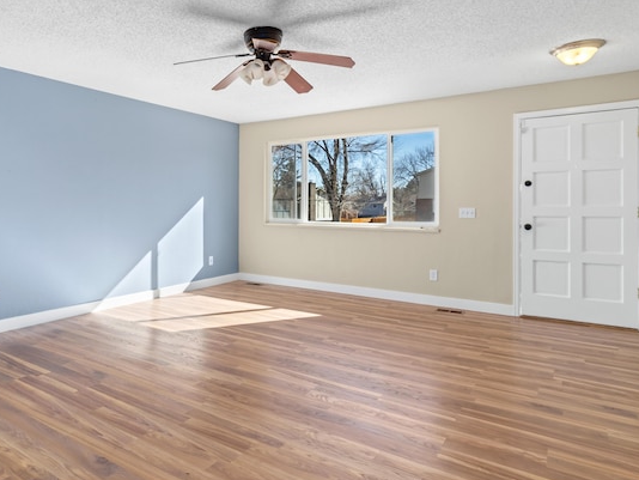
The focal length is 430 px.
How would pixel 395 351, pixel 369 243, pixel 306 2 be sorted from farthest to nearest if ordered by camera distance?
pixel 369 243
pixel 395 351
pixel 306 2

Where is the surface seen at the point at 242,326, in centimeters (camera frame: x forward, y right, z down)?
(424, -75, 85)

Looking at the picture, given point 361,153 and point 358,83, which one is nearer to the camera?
point 358,83

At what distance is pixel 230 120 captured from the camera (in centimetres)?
652

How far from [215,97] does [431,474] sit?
15.0 feet

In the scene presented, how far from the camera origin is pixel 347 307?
508 cm

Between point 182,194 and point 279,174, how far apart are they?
1459 mm

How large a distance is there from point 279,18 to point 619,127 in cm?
330

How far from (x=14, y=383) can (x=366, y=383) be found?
2290 millimetres

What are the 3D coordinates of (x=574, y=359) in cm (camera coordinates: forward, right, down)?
(324, 194, 91)

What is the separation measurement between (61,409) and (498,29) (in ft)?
12.3

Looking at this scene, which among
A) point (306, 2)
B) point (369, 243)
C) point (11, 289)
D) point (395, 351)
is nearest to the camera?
point (306, 2)

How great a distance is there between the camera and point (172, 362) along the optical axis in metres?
3.23

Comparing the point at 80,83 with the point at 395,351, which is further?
the point at 80,83

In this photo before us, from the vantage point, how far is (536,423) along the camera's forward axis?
88.8 inches

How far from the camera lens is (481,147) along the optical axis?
480 cm

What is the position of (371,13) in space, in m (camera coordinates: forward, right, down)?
(2.94, 0.35, -1.50)

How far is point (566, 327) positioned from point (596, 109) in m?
2.11

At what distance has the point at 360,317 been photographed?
4.58 meters

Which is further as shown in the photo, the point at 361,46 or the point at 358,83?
the point at 358,83

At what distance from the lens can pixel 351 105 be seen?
5.48 meters

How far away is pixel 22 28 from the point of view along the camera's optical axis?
320cm

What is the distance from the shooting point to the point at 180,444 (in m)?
2.08
